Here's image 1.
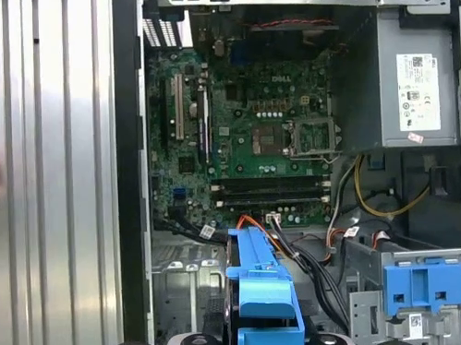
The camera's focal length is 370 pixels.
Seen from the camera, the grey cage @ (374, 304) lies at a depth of 35.7 centimetres.
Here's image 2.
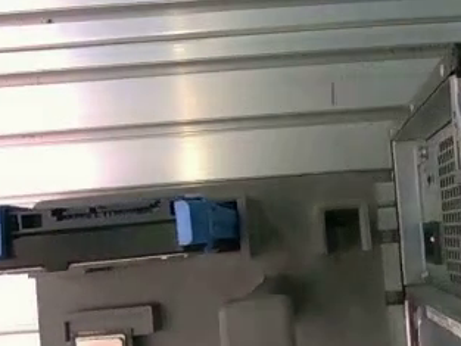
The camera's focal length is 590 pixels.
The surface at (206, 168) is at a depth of 38.7 centimetres.
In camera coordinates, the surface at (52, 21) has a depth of 41.3 centimetres.
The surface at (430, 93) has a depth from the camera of 24.4 centimetres.
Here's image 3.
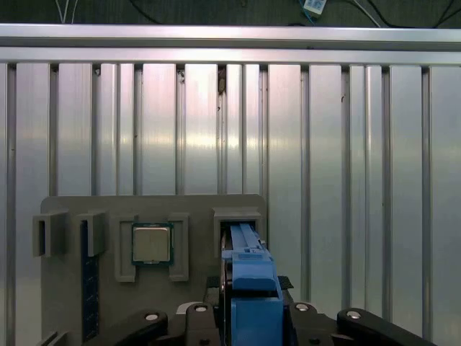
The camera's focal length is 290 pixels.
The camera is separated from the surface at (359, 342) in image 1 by 35.6 centimetres.
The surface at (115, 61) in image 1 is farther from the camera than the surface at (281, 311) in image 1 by 21.8 centimetres.
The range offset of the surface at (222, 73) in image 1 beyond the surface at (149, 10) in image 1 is 13.7 centimetres.
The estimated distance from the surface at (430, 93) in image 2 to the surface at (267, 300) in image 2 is 11.2 centimetres.
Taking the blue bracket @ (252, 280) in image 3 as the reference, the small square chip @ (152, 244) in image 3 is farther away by 13.3 centimetres.
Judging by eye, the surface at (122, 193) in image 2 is 39.3 centimetres from the camera.
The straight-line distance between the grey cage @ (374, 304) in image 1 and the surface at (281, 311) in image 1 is 28.4 centimetres.
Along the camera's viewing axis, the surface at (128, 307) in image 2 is 37.1 centimetres out.
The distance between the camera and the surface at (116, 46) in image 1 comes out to 33.6 centimetres.
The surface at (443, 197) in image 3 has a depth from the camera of 27.9 centimetres.
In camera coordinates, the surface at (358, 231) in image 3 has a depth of 27.6 centimetres.
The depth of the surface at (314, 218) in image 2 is 36.9 centimetres.
